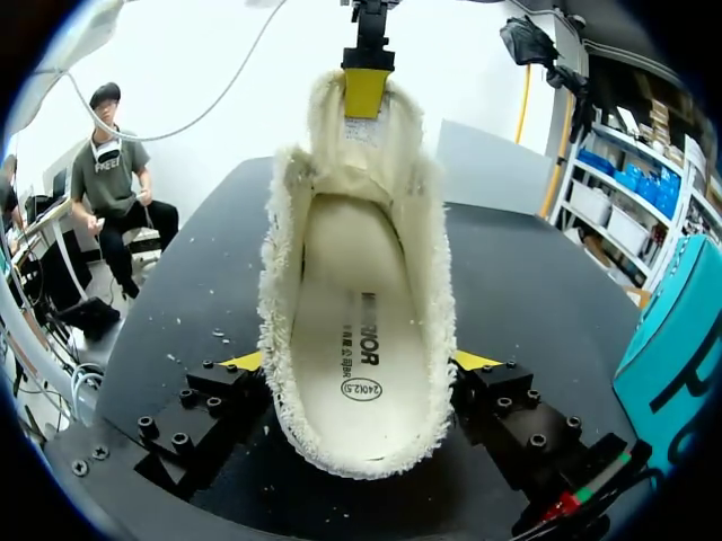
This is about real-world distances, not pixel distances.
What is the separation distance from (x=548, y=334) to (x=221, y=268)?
0.959 feet

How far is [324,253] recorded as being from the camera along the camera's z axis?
139 millimetres

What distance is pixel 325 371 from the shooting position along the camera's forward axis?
9.4 cm

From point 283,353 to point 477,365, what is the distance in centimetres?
7.5

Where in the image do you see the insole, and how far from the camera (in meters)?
[358,282], 0.133 meters

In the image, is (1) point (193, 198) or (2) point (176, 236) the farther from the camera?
(1) point (193, 198)

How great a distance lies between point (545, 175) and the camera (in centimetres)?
37.1

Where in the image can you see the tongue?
(363, 152)

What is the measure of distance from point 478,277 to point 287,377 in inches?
7.78

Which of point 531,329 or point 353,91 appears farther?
point 531,329

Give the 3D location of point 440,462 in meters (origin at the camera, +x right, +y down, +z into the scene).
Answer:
(0.038, 0.095, 0.082)

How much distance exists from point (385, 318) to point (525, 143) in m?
2.165

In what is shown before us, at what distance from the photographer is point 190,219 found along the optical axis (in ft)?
0.855

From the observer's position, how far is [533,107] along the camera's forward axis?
1246 millimetres

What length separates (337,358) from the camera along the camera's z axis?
3.94 inches

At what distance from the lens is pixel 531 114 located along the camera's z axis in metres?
1.285

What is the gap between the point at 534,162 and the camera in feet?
1.155

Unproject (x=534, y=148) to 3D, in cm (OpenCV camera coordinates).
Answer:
(144.9, -100.1, 143.5)
